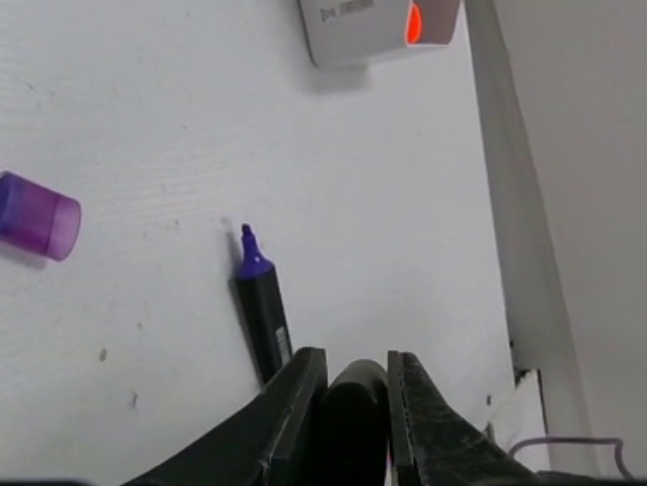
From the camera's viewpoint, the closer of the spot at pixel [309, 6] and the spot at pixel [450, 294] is the spot at pixel [309, 6].
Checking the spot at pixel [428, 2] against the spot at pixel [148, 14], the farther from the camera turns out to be the spot at pixel [428, 2].
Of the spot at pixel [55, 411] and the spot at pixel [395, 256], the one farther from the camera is the spot at pixel [395, 256].
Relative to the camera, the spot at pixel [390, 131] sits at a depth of 22.4 inches.
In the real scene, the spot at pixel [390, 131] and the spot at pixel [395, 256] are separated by 4.2 inches, point to point.
